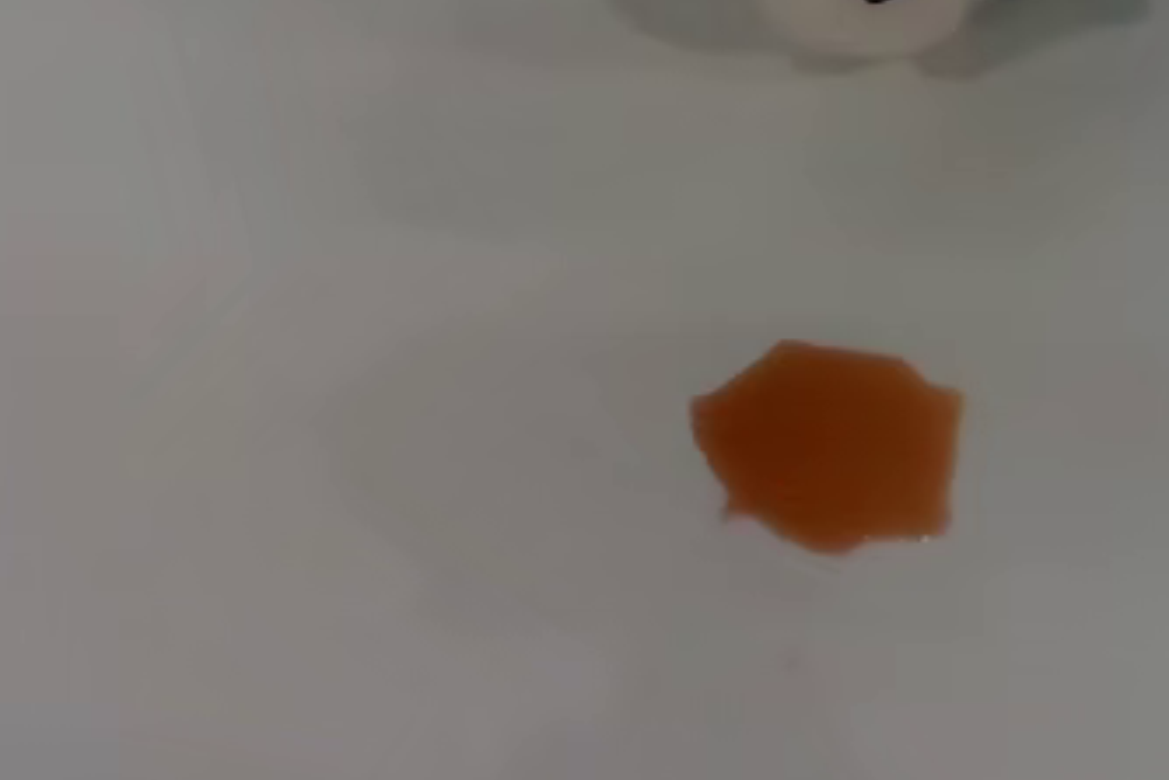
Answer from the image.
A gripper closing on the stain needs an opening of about 0.048 meters.
